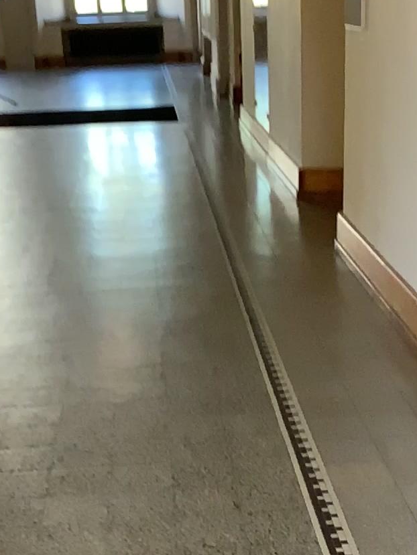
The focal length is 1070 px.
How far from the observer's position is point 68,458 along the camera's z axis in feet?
11.9

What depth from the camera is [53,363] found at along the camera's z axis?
457 cm

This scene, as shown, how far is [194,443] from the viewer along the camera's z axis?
3.71 meters

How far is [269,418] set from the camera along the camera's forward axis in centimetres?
389
